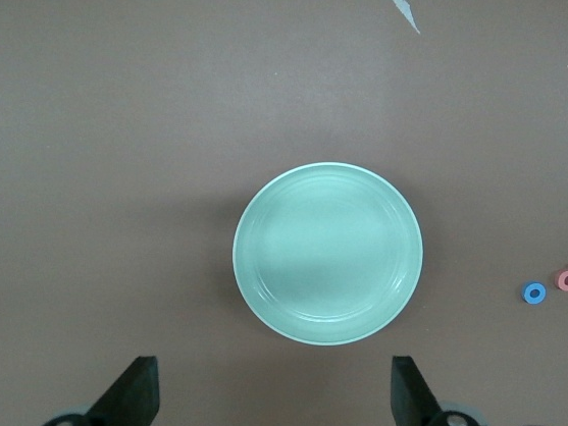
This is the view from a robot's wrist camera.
Question: What's the depth of point (220, 71) in this frame (centimeters)? No need to be exact.
Answer: 41 cm

Question: What's the depth of point (196, 104) in this frame (centimeters)? No need to be exact.
Answer: 41 cm

Question: What's the depth of point (26, 313) in this frame (centimeters)? No need to be exact.
Answer: 46 cm

